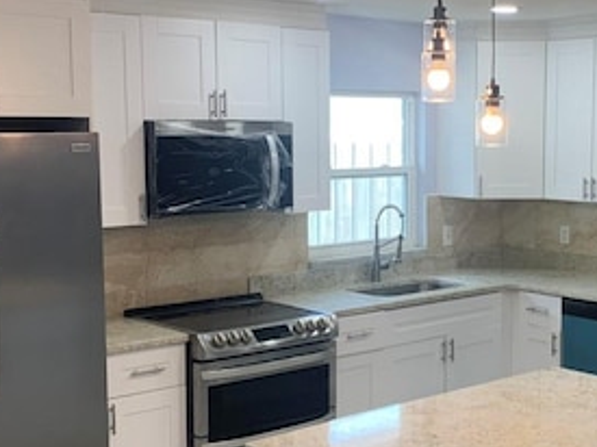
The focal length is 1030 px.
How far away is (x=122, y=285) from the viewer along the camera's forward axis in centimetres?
487

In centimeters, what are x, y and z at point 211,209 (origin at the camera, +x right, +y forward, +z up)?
(-38, 468, 6)

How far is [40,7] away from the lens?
3990mm

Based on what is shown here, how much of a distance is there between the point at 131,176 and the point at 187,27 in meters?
0.72

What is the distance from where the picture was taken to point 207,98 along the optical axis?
187 inches

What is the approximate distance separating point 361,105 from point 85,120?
2010 mm

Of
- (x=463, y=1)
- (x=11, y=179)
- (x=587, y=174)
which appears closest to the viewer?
(x=11, y=179)

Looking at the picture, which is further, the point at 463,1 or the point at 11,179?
the point at 463,1

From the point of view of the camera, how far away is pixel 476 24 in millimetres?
5782

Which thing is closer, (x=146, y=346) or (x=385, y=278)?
(x=146, y=346)

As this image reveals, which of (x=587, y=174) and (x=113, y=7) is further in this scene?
(x=587, y=174)

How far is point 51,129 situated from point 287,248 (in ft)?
5.40

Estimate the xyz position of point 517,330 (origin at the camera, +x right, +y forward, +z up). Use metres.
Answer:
(1.22, 5.64, -0.60)

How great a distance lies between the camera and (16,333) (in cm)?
386

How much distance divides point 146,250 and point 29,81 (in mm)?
1181

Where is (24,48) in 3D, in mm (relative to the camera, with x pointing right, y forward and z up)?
(-1003, 3967, 646)

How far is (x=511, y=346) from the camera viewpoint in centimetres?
568

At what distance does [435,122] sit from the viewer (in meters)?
6.04

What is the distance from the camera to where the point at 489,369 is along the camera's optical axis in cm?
561

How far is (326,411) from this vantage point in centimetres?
476

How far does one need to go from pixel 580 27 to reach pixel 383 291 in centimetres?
183

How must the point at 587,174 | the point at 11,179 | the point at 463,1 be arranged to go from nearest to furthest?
1. the point at 11,179
2. the point at 463,1
3. the point at 587,174

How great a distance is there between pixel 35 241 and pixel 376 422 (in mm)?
1505
